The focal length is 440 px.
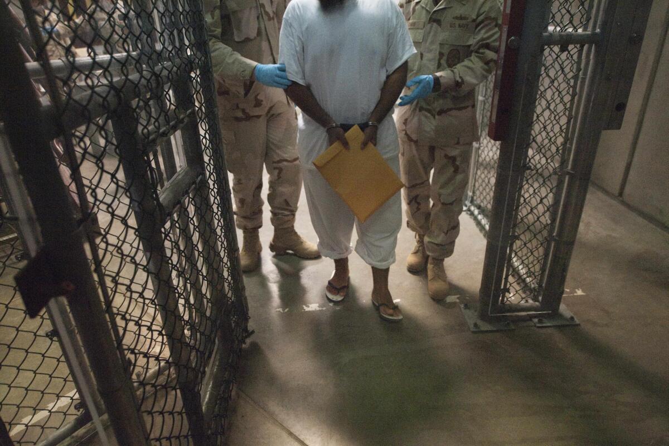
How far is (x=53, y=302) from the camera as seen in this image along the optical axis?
3.11 ft

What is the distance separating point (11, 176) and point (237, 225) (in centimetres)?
172

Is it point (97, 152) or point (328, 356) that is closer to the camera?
point (328, 356)

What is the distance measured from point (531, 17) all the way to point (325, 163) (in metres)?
0.88

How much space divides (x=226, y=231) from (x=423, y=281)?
3.87 feet

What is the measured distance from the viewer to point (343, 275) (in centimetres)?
227

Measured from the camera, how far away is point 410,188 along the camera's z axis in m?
2.26

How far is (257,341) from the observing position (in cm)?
202

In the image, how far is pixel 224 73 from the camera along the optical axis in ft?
6.60

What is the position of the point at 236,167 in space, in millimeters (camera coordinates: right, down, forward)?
(-527, -298, 2354)

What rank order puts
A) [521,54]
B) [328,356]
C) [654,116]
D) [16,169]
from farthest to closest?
[654,116], [328,356], [521,54], [16,169]

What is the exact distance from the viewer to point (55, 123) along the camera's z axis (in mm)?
766

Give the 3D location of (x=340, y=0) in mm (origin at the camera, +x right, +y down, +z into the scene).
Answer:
(22, -845, 1669)

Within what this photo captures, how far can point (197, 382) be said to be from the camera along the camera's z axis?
135 centimetres

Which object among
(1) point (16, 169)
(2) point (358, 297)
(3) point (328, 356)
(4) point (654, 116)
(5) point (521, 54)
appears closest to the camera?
(1) point (16, 169)

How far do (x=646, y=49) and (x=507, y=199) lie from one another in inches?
77.1

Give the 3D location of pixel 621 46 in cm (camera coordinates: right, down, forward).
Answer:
(101, -62, 155)

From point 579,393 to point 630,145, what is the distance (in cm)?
209

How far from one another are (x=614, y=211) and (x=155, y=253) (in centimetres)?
307

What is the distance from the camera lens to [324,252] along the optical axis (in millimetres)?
2166

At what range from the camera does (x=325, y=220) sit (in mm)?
2043

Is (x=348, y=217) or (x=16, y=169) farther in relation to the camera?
(x=348, y=217)

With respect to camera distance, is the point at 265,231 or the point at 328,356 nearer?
the point at 328,356
